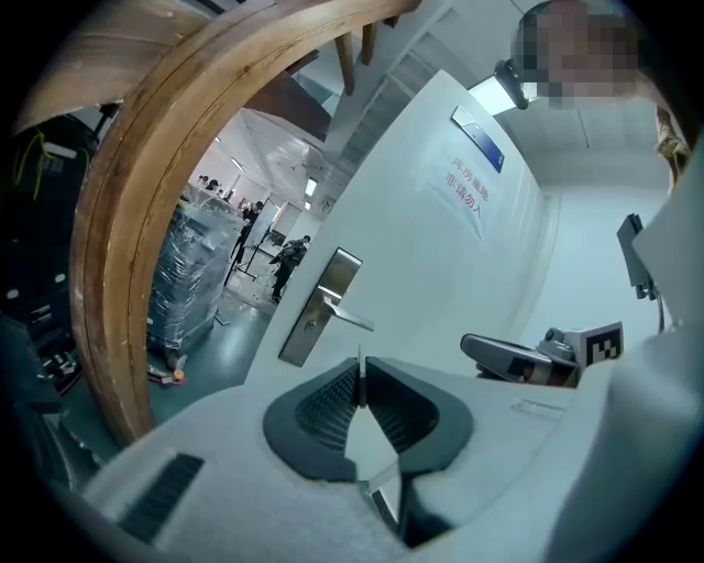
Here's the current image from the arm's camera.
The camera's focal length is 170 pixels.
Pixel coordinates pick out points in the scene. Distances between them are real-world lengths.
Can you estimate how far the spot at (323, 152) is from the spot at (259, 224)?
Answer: 1.489 m or so.
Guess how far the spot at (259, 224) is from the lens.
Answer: 2.397 m.
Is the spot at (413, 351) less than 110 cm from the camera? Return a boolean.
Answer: true
